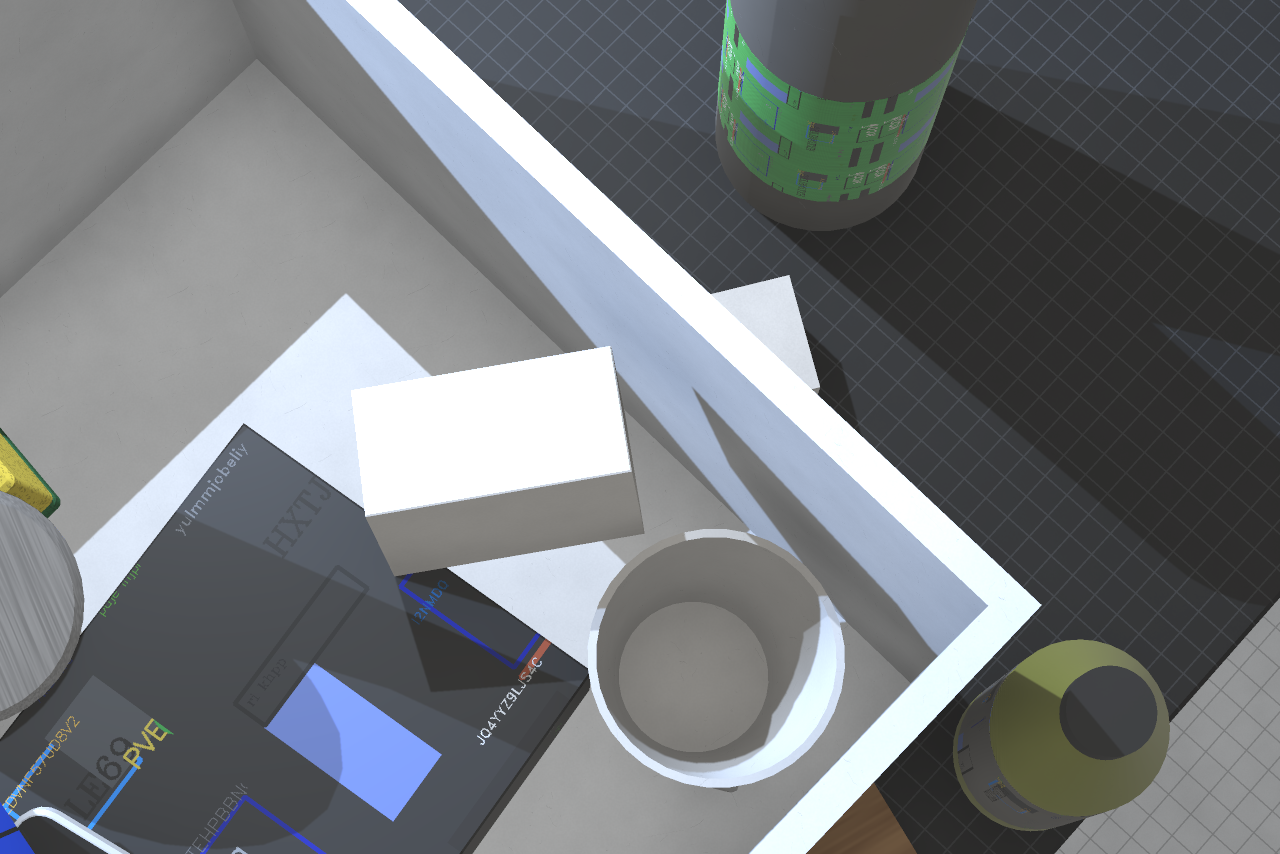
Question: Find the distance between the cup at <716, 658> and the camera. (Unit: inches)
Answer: 36.5 in

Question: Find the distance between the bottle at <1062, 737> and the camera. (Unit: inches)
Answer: 32.0 in

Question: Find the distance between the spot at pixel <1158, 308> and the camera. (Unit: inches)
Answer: 39.4 in

